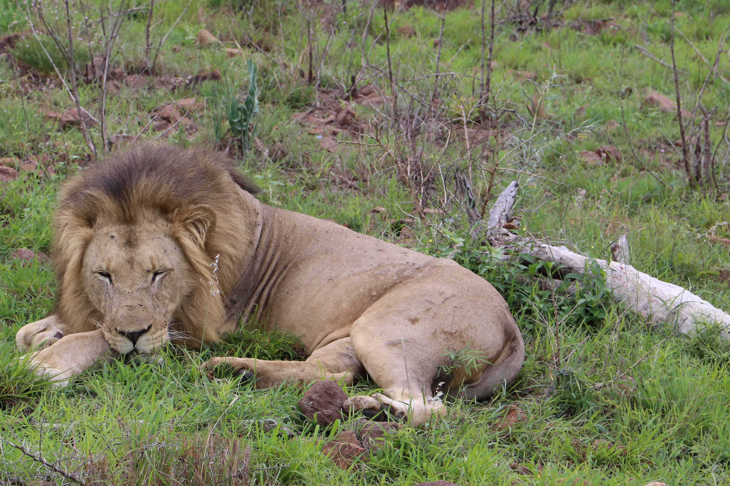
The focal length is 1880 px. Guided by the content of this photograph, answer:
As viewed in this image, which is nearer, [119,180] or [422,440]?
[422,440]

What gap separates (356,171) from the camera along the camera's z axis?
11505 mm

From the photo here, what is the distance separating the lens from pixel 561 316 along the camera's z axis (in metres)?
8.44

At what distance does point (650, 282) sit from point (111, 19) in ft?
18.6

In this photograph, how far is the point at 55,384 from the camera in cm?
673

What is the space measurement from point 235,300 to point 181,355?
625mm

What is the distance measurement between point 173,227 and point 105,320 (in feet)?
1.80

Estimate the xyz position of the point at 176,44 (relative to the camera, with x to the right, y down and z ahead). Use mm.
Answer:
(-1442, -1521, 14315)

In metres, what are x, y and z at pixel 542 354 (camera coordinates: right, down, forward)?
(0.75, 0.47, 7.94)

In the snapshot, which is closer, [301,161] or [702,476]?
[702,476]

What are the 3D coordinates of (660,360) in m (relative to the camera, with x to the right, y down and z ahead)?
(1.22, 0.49, 7.79)

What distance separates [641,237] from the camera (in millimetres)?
10226

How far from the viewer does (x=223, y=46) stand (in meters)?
14.5

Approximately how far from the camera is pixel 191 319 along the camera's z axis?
7.64 meters

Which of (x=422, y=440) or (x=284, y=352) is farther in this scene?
(x=284, y=352)

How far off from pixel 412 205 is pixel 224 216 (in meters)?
3.04

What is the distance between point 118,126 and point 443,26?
2221 millimetres

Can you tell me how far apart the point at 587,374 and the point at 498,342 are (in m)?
0.50

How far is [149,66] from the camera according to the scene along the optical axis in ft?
43.7

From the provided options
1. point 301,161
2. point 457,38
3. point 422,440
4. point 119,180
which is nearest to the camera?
point 422,440

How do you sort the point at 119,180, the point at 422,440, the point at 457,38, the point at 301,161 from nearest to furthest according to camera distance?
the point at 422,440
the point at 119,180
the point at 301,161
the point at 457,38

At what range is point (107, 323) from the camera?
7076mm

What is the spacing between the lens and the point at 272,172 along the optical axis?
11116 millimetres
